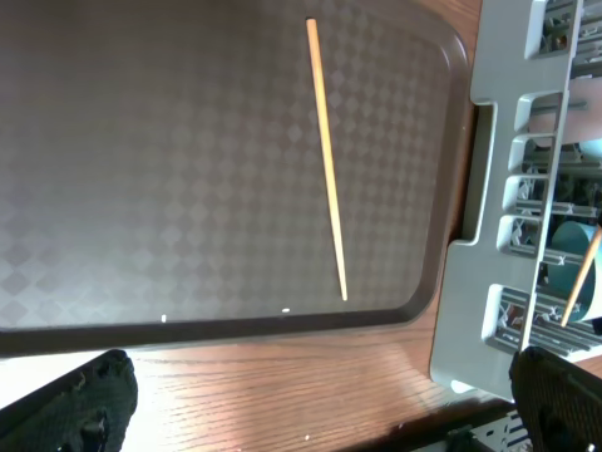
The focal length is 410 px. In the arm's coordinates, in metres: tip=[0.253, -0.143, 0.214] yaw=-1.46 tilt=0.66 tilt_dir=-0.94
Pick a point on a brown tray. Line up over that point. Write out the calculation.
Brown tray: at (123, 226)
Where the gripper would land: (135, 235)
Gap right in the image ≈ -0.007 m
Gap up in the image ≈ 0.007 m
Image right, in the arm's axes = (cos(yaw), sin(yaw)) = (cos(-1.46), sin(-1.46)) = (0.111, -0.994)
Image up, in the arm's axes = (-sin(yaw), cos(yaw)) = (0.994, 0.111)
Move = gap right × image right + gap up × image up = -0.007 × (0.111, -0.994) + 0.007 × (0.994, 0.111) = (0.006, 0.008) m
Target = tip + move = (0.253, -0.143) + (0.006, 0.008) = (0.259, -0.135) m
Length of the move = √(0.006² + 0.008²) = 0.010 m
Already lined up (within 0.02 m)? 0.010 < 0.02, so yes
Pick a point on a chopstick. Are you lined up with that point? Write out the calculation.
Chopstick: at (310, 20)
Where the gripper would land: (135, 235)
Gap right in the image ≈ 0.136 m
Gap up in the image ≈ 0.164 m
Image right, in the arm's axes = (cos(yaw), sin(yaw)) = (cos(-1.46), sin(-1.46)) = (0.111, -0.994)
Image up, in the arm's axes = (-sin(yaw), cos(yaw)) = (0.994, 0.111)
Move = gap right × image right + gap up × image up = 0.136 × (0.111, -0.994) + 0.164 × (0.994, 0.111) = (0.178, -0.117) m
Target = tip + move = (0.253, -0.143) + (0.178, -0.117) = (0.431, -0.260) m
Length of the move = √(0.178² + (-0.117)²) = 0.213 m
Lined up (within 0.02 m)? 0.213 ≥ 0.02, so no
